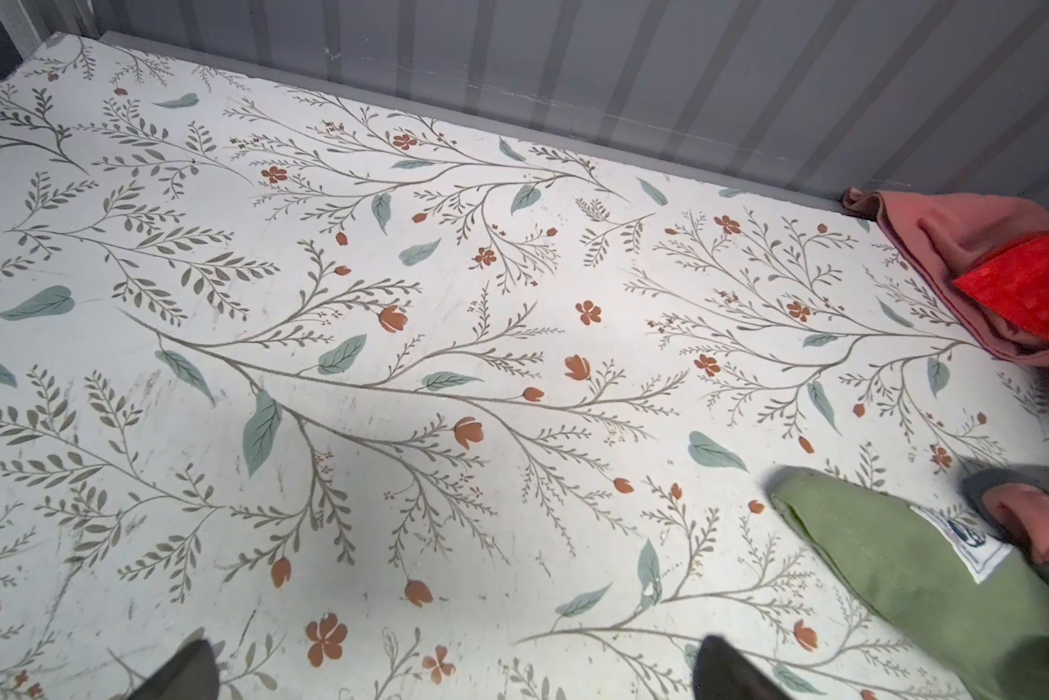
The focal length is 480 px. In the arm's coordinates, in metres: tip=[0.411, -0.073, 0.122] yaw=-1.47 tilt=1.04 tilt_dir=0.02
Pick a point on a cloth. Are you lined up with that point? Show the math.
Cloth: pixel (916, 582)
Going straight down, the gripper lands at: (413, 693)
Error right in the picture ~ 0.223 m
Error up in the picture ~ 0.038 m
Picture right, in the arm's axes = (cos(yaw), sin(yaw)) = (cos(-1.47), sin(-1.47)) = (0.101, -0.995)
Picture up, in the arm's axes = (-sin(yaw), cos(yaw)) = (0.995, 0.101)
Move = error right * picture right + error up * picture up = 0.223 * (0.101, -0.995) + 0.038 * (0.995, 0.101) = (0.060, -0.218) m
New position = tip + move = (0.411, -0.073) + (0.060, -0.218) = (0.471, -0.291) m
Distance to move = sqrt(0.060**2 + (-0.218)**2) = 0.226 m
Lined up (within 0.02 m)? 0.226 >= 0.02, so no
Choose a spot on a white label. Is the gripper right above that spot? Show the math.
White label: pixel (982, 553)
Going straight down, the gripper lands at: (413, 693)
Error right in the picture ~ 0.263 m
Error up in the picture ~ 0.050 m
Picture right, in the arm's axes = (cos(yaw), sin(yaw)) = (cos(-1.47), sin(-1.47)) = (0.101, -0.995)
Picture up, in the arm's axes = (-sin(yaw), cos(yaw)) = (0.995, 0.101)
Move = error right * picture right + error up * picture up = 0.263 * (0.101, -0.995) + 0.050 * (0.995, 0.101) = (0.076, -0.257) m
New position = tip + move = (0.411, -0.073) + (0.076, -0.257) = (0.487, -0.330) m
Distance to move = sqrt(0.076**2 + (-0.257)**2) = 0.268 m
Lined up (within 0.02 m)? 0.268 >= 0.02, so no
